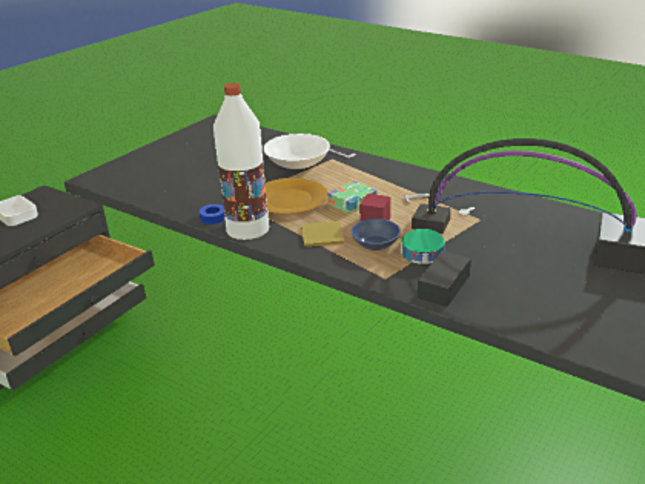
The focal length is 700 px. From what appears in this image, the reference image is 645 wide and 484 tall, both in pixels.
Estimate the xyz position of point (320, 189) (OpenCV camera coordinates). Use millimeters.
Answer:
(-5, -119, 1607)

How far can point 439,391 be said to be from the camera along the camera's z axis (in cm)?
234.7

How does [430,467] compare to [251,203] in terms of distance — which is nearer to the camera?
[251,203]

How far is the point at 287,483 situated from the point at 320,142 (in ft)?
3.26

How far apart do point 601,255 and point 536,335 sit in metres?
0.26

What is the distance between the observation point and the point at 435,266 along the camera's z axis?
126.6cm

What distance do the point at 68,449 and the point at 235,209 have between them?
1.22 meters

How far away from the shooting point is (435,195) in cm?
142.0

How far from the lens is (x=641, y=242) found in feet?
4.16

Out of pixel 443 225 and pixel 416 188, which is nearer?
pixel 443 225

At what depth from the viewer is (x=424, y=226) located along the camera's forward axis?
1445mm

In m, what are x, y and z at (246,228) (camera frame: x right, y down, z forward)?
(-0.153, -0.029, 1.445)

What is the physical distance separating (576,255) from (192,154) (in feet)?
3.26

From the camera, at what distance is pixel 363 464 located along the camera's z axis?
2105 millimetres

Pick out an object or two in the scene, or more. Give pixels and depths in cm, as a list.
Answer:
- tile (323, 234): 144.7 cm
- can (421, 246): 133.6 cm
- cube (375, 208): 144.6 cm
- bottle (240, 166): 137.4 cm

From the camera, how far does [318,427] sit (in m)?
2.24

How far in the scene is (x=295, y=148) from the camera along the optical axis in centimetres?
180.6

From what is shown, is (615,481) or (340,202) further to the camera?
(615,481)
